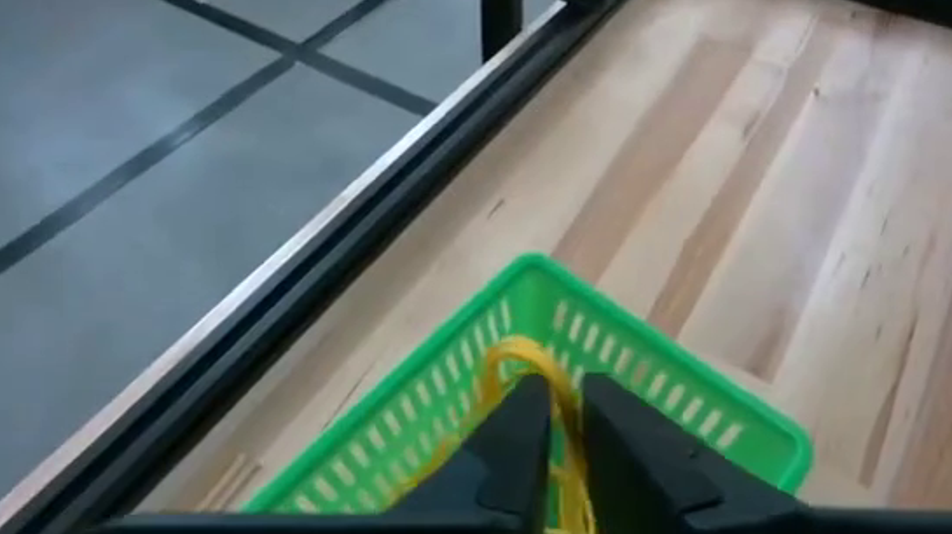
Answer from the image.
What distance is the green basket at 537,304 from the robot's fingertips in metres? No need to be exact. Reply in plain English. -> The green basket at 537,304 is located 0.10 m from the end effector's fingertips.
